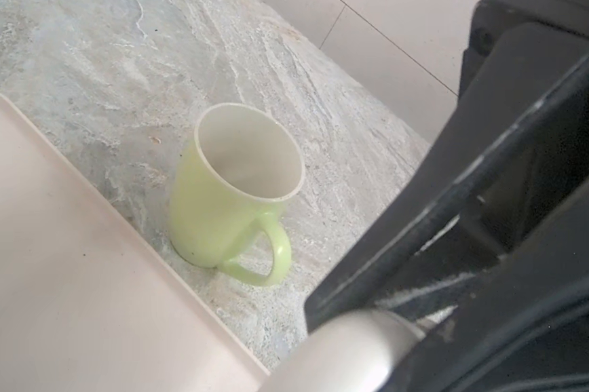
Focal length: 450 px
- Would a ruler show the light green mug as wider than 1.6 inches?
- yep
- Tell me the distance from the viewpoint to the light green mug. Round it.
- The photo places the light green mug at a depth of 12 inches.
